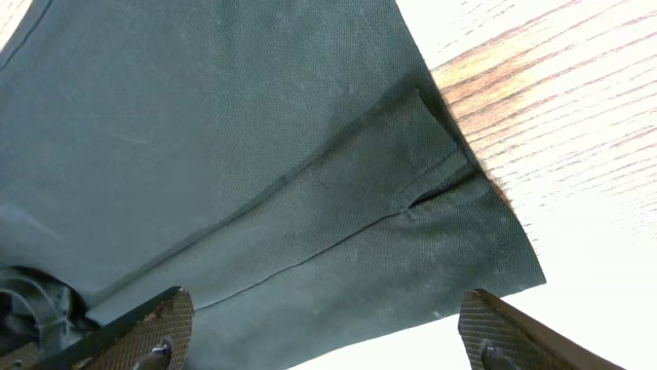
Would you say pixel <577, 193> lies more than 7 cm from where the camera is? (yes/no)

yes

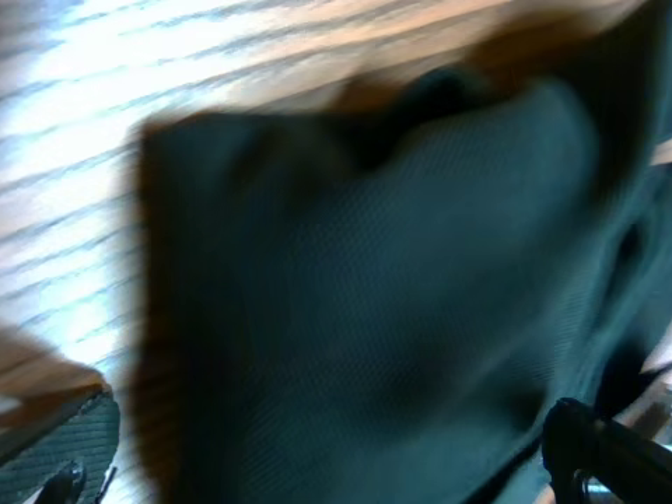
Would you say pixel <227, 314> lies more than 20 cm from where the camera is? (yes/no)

no

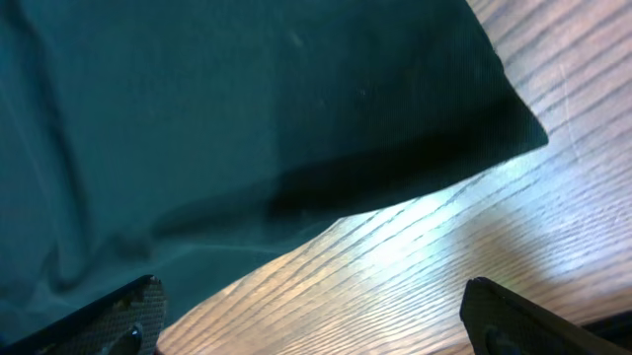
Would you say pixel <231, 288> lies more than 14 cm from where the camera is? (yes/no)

yes

